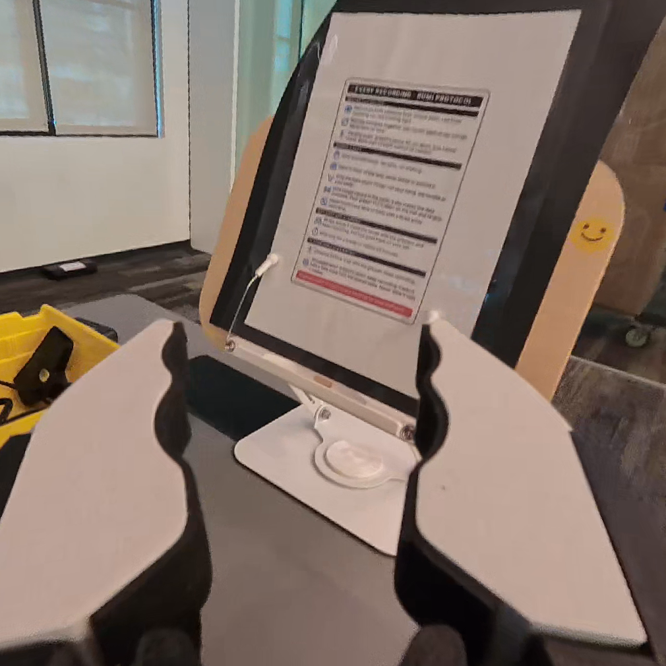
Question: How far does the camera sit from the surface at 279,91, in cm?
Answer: 426.6 cm

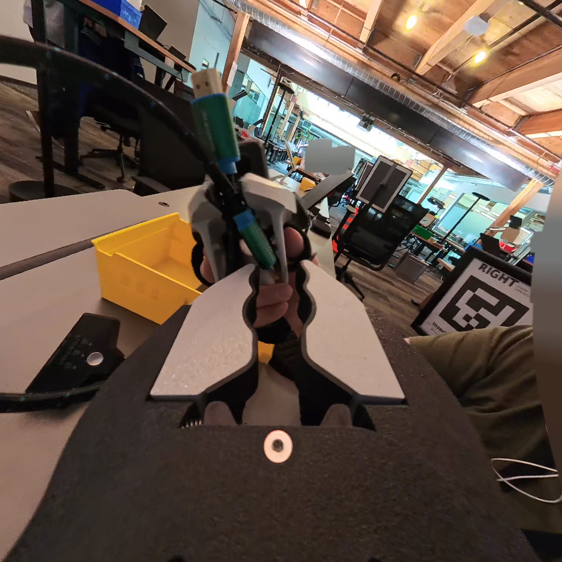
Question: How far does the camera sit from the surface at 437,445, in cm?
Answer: 5.4 cm

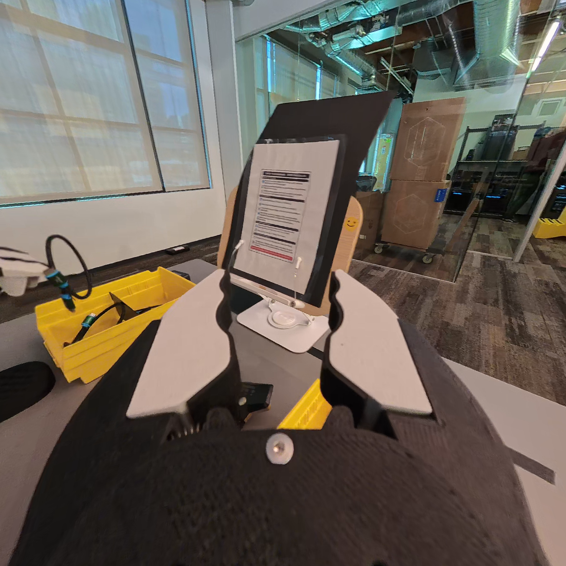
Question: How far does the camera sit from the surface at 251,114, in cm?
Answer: 331.6 cm

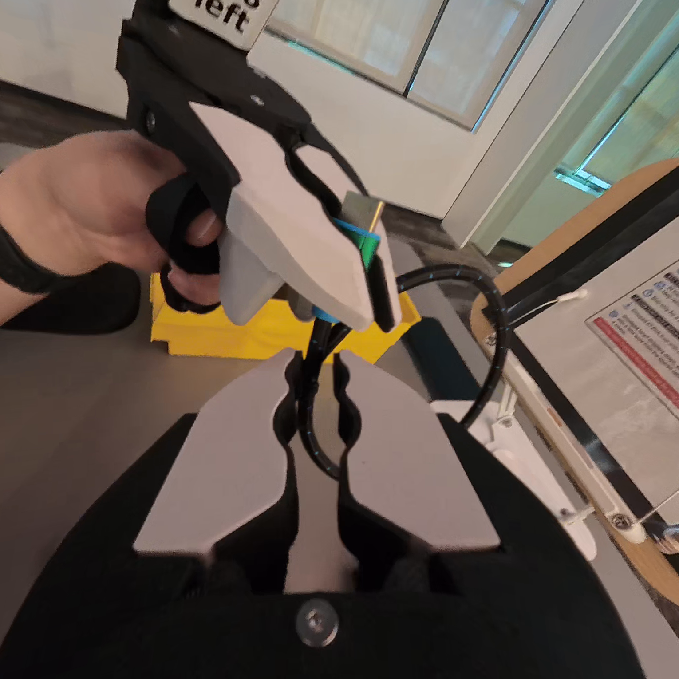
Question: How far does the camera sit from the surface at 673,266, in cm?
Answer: 32.5 cm

